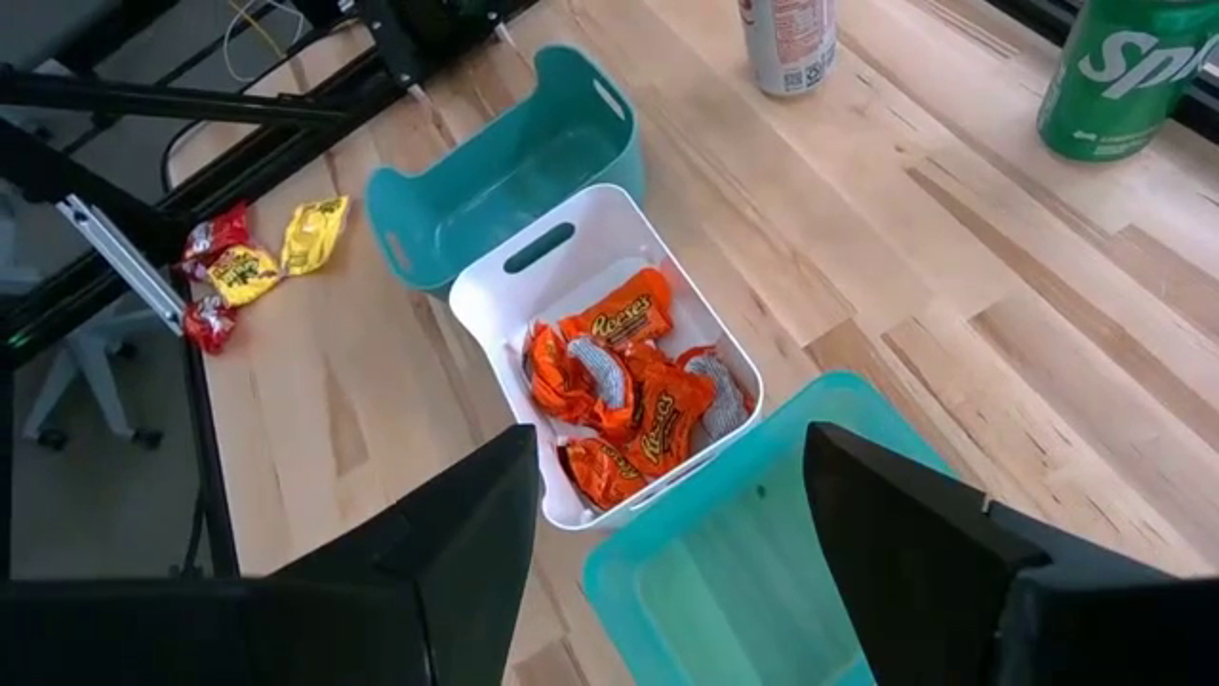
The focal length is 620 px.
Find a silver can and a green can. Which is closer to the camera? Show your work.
Silver can: at (793, 46), depth ≈ 44.0 cm
Green can: at (1139, 44), depth ≈ 30.9 cm
Depths: 30.9 < 44.0
Answer: green can
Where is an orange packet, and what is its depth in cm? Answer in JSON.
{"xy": [623, 321], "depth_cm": 43.3}
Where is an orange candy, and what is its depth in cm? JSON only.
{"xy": [679, 393], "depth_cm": 38.9}
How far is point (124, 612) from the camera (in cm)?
3.5
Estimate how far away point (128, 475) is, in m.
1.751
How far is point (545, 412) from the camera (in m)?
0.423
